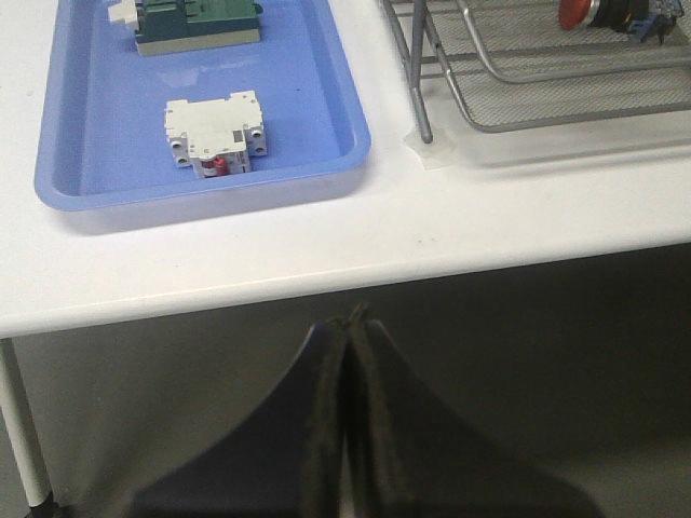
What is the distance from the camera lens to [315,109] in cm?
48.5

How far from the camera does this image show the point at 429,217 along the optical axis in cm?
42.3

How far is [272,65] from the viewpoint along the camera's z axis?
1.695ft

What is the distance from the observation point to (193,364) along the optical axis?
3.412ft

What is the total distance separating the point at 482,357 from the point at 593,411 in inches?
8.91

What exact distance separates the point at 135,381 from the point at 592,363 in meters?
0.90

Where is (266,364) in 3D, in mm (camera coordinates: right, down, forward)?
(-165, 267, 1091)

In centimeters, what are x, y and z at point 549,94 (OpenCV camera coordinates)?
(18.5, -12.8, 48.6)

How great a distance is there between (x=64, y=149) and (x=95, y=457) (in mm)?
824

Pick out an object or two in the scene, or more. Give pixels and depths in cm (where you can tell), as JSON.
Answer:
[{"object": "button", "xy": [605, 10]}, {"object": "white boxy switch", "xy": [213, 133], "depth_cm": 41.6}, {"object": "flat blue tray", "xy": [96, 119], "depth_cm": 47.1}, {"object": "green block", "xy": [200, 24], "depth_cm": 50.5}]

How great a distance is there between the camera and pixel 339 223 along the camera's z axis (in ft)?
1.37

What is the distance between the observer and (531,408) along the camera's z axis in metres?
1.04

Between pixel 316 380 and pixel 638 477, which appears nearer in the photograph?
pixel 316 380

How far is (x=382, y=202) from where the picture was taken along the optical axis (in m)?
0.43

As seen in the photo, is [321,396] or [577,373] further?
[577,373]

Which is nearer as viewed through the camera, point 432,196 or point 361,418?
point 361,418

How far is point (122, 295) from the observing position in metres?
0.38

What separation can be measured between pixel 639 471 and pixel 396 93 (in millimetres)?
890
